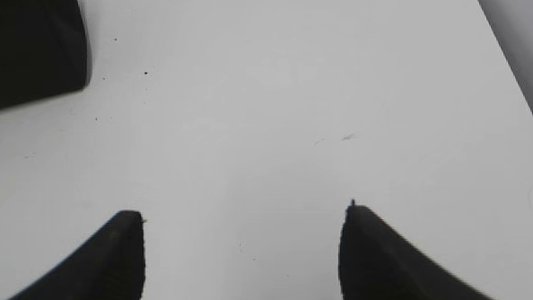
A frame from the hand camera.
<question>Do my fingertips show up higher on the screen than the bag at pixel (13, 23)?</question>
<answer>no</answer>
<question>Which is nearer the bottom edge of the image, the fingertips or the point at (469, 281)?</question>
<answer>the point at (469, 281)</answer>
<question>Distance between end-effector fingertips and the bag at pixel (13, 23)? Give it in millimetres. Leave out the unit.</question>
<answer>357</answer>
